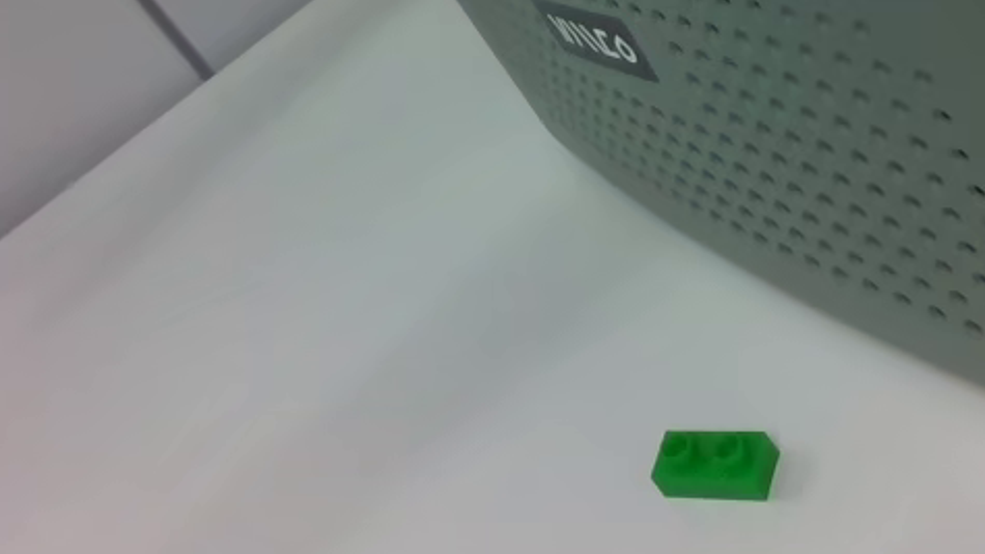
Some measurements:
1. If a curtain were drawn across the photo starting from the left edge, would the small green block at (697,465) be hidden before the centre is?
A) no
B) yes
A) no
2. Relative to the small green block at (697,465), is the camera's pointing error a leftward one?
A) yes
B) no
A) yes
